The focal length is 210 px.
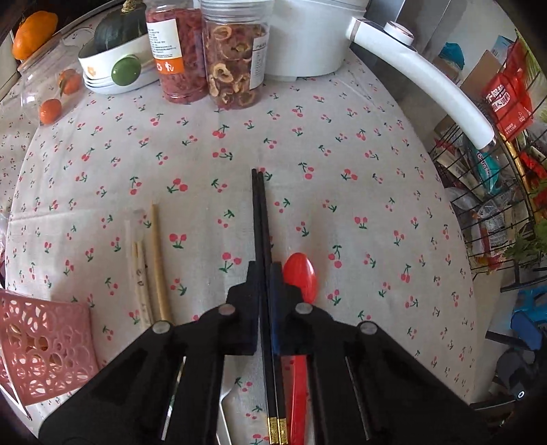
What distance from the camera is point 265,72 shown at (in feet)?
0.646

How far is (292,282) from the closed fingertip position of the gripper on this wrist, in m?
0.022

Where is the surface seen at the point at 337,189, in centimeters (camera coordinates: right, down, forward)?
(6.3, -2.2, 17.4)

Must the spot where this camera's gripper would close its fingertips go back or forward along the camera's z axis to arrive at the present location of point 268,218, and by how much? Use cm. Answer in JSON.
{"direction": "forward", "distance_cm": 2.8}

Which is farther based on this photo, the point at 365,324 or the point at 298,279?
the point at 298,279

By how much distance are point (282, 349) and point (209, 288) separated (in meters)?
0.083

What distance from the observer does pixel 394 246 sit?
0.526ft

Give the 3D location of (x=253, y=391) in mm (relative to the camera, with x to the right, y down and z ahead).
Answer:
(-8, 124, 110)

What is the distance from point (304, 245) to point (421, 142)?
236 millimetres

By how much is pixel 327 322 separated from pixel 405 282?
0.129m

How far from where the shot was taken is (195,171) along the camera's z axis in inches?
6.47

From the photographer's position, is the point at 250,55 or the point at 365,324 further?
the point at 250,55

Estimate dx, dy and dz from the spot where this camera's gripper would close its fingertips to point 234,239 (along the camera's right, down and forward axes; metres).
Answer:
(-0.021, -0.018, 0.020)

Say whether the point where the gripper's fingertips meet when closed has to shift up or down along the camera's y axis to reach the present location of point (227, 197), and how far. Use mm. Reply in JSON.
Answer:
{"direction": "up", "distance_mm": 48}

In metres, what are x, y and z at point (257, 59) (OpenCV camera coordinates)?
(-0.006, -0.134, 0.145)

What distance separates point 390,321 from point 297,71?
271 mm

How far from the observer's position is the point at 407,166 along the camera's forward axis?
196mm

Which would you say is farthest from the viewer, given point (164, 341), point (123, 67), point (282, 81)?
point (282, 81)

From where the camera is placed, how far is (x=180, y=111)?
187mm

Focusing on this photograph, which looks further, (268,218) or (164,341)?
(268,218)

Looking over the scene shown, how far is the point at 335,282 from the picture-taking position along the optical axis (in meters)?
0.146

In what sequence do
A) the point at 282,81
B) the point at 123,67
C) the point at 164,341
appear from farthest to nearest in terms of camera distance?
the point at 282,81 → the point at 123,67 → the point at 164,341

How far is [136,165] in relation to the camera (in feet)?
0.526

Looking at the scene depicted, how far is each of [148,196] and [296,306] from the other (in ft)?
0.456

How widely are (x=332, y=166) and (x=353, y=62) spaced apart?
249 mm

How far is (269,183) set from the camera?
16.9 cm

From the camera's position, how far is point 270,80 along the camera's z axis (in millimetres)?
219
